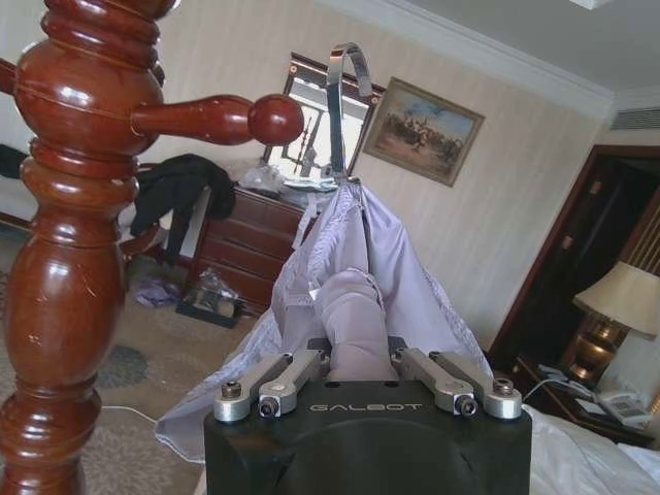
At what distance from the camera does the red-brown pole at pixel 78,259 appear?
29.3 centimetres
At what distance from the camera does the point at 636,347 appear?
238.5 centimetres
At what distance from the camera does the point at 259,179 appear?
288.3 centimetres
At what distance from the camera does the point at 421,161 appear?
332.1 centimetres
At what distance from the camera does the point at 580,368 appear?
241.0 centimetres
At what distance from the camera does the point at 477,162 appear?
335.6 centimetres
